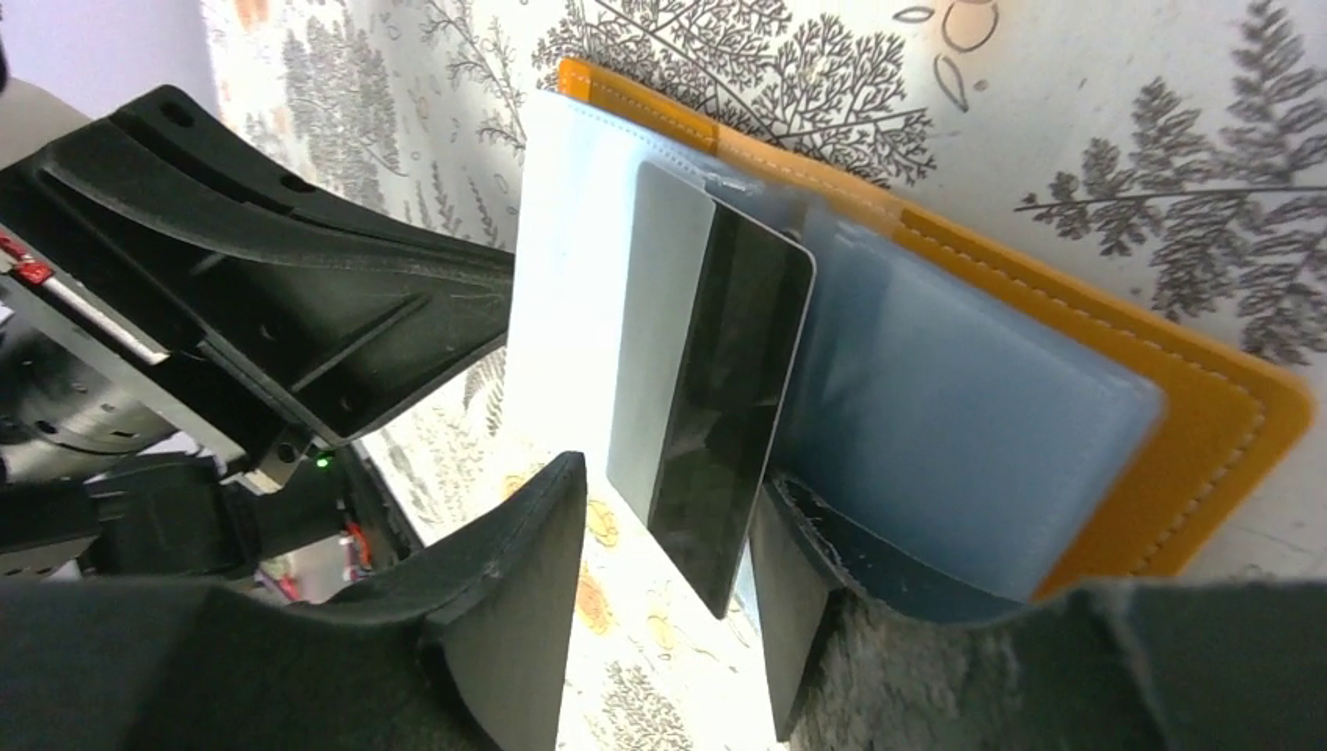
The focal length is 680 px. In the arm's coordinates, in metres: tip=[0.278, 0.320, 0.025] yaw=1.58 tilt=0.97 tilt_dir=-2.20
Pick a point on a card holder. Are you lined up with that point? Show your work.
Card holder: at (1237, 418)
Where the gripper would land if lowered straight down: (673, 463)
Gap right in the image ≈ 0.090 m
Gap up in the image ≈ 0.037 m
Image right, in the arm's axes = (cos(yaw), sin(yaw)) = (cos(1.58), sin(1.58)) = (-0.009, 1.000)
Image up, in the arm's axes = (-sin(yaw), cos(yaw)) = (-1.000, -0.009)
Move = gap right · image right + gap up · image up = 0.090 · (-0.009, 1.000) + 0.037 · (-1.000, -0.009) = (-0.038, 0.090) m
Target = tip + move = (0.278, 0.320) + (-0.038, 0.090) = (0.240, 0.410) m
Length of the move = √((-0.038)² + 0.090²) = 0.098 m
Lined up (within 0.02 m)? 0.098 ≥ 0.02, so no
